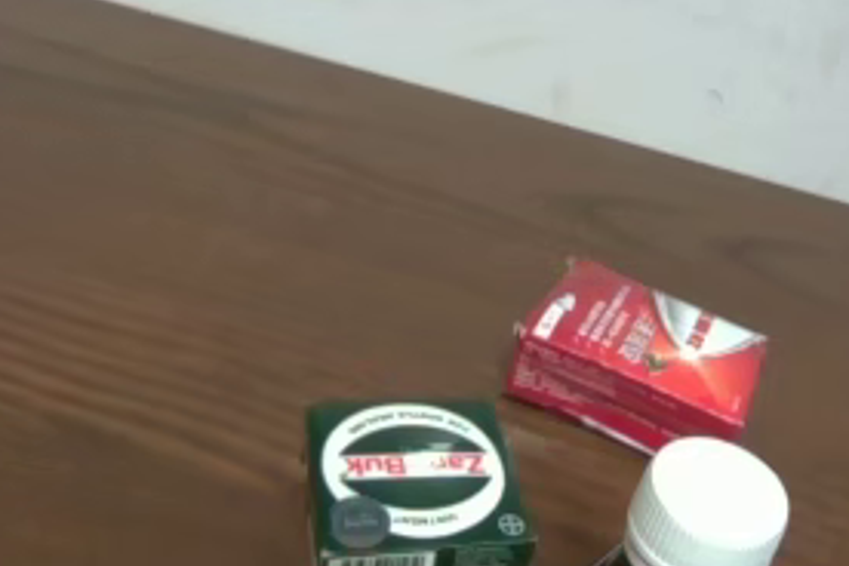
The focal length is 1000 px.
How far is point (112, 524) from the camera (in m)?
0.295
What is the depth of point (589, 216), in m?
0.520
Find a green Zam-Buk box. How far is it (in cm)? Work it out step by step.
Position in the image: (416, 506)
Edges: (313, 504), (519, 492)
Span in the image = √((519 − 313)² + (504 − 492)²) = 206 px
True span ≈ 6.1 cm
Depth = focal length × true span / span in the image = 1000 × 6.1 / 206 = 29.6 cm
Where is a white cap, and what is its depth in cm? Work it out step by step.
Position in the image: (712, 506)
Edges: (637, 489), (769, 555)
Span in the image = √((769 − 637)² + (555 − 489)²) = 148 px
True span ≈ 2.8 cm
Depth = focal length × true span / span in the image = 1000 × 2.8 / 148 = 18.9 cm
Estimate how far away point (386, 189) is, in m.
0.496
